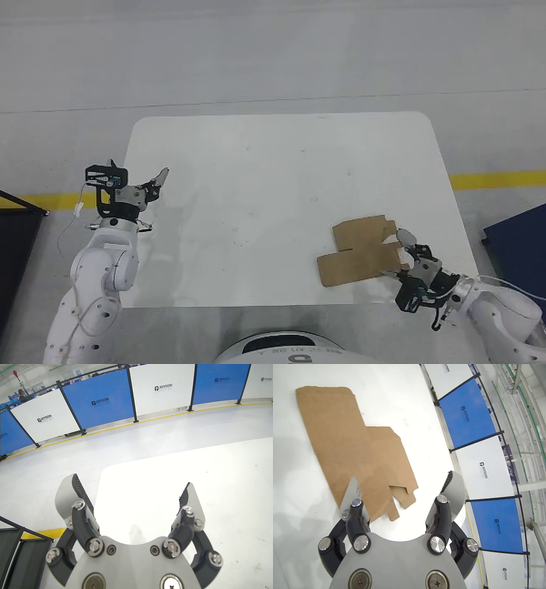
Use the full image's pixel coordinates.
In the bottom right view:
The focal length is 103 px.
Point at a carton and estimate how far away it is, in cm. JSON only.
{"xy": [354, 449], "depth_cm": 16.9}
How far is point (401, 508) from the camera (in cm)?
20.8
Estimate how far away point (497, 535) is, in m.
2.344
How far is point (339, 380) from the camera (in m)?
0.177
